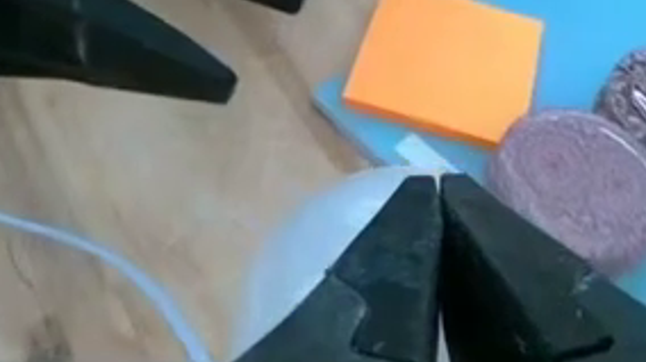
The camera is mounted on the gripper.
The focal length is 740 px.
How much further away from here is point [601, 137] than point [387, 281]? The difference in camera distance, point [601, 137] minus point [387, 281], is 0.185 metres.
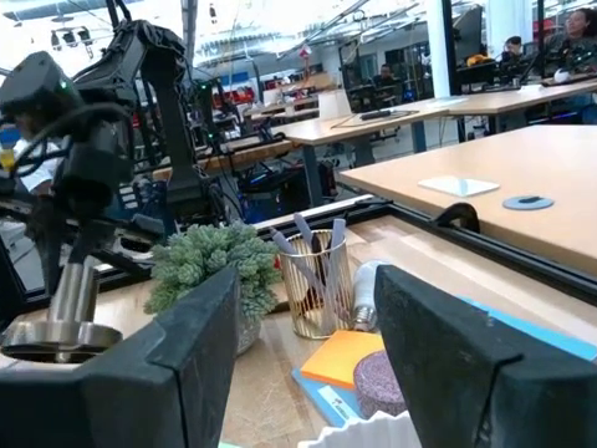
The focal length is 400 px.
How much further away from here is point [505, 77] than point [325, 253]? The difference in camera distance, point [505, 77] minus point [325, 253], is 2.749 metres.
